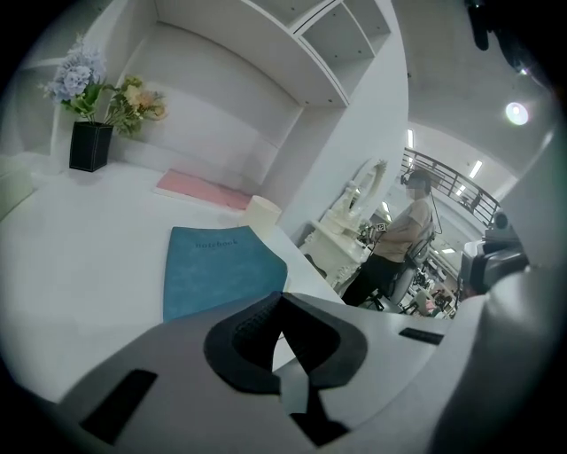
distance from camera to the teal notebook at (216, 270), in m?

Roughly 0.183 meters.

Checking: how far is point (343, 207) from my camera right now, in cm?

Roughly 107.2 centimeters.

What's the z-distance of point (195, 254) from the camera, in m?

Roughly 0.183 meters.

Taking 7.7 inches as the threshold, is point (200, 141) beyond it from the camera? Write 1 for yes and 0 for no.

1

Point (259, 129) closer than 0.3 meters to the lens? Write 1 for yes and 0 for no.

0

